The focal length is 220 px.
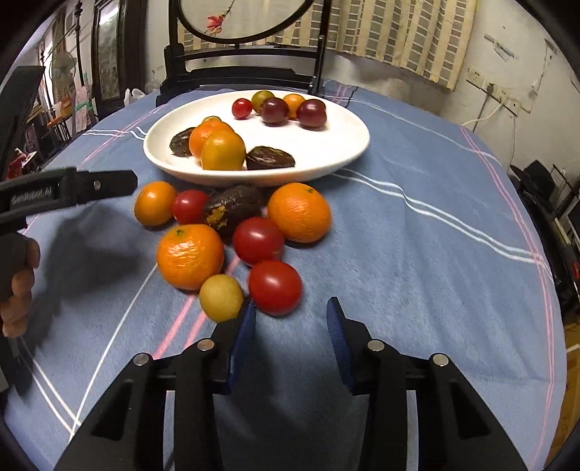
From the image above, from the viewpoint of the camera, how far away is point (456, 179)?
0.244 m

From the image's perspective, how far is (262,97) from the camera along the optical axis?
0.263m

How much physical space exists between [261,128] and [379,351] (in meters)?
0.276

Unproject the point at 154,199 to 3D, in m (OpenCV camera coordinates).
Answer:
(-0.101, -0.035, 0.140)

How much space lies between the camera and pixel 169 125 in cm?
22.6

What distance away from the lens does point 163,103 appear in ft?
1.212

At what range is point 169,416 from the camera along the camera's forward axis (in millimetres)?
81

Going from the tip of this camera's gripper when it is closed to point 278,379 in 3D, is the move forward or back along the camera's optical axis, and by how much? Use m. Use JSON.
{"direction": "back", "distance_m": 0.027}

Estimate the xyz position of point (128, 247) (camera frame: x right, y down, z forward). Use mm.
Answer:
(-129, 0, 143)

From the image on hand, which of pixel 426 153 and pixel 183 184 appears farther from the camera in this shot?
pixel 426 153

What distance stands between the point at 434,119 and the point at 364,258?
53.5cm

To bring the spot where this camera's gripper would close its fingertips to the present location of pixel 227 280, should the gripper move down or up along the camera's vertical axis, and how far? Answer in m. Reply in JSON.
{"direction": "up", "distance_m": 0.018}

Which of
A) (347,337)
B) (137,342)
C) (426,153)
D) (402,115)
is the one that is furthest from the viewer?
(402,115)

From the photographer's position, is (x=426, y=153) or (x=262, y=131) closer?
(x=262, y=131)

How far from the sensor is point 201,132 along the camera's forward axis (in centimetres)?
17.2

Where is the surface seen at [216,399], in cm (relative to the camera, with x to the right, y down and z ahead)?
(-3.9, 8.0, 9.2)

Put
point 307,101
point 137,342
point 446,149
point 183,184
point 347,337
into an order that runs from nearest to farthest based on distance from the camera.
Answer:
point 347,337 → point 137,342 → point 183,184 → point 307,101 → point 446,149

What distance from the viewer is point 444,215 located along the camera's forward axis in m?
0.193

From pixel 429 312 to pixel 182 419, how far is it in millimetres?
153

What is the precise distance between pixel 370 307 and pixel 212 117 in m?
0.256

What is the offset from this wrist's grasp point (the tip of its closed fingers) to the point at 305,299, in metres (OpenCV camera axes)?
(0.007, -0.005, 0.003)

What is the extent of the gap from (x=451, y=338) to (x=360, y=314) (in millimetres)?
74

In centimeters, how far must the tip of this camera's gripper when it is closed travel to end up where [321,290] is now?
2.1

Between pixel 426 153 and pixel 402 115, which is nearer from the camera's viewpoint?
pixel 426 153

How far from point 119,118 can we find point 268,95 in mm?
352

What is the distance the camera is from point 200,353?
67mm

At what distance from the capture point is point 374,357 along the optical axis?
6.7cm
